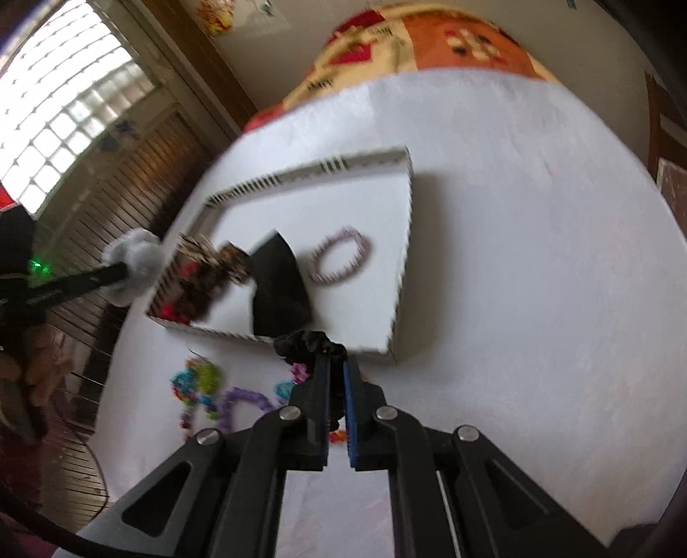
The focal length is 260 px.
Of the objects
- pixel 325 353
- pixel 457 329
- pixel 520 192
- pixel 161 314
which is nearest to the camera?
pixel 325 353

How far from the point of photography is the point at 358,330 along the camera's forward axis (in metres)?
0.21

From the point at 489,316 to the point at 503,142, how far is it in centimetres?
24.1

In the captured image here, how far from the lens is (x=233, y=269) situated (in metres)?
0.30

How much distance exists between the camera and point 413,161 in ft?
0.94

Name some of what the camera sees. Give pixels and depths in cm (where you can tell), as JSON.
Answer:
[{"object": "light-blue scrunchie", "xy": [135, 258], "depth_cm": 19.8}, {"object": "black scrunchie", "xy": [309, 344], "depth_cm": 12.5}, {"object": "striped tray", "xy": [399, 266]}, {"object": "purple bead bracelet", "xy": [245, 404]}]

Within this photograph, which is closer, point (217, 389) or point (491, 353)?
point (491, 353)

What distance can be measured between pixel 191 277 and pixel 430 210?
0.29m

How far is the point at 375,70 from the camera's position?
12.71 inches

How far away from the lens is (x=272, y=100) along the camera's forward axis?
2.225ft

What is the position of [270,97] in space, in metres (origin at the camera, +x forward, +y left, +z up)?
(0.667, 0.200, 0.637)

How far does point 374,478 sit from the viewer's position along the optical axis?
0.479ft

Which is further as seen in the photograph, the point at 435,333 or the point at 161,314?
the point at 161,314

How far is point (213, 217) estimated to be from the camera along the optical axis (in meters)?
0.40

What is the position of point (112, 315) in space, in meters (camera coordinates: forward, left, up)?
(0.445, 0.503, -0.051)

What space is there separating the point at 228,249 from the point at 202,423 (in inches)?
7.29

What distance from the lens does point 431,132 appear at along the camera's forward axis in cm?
28.2

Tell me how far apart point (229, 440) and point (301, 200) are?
311 mm
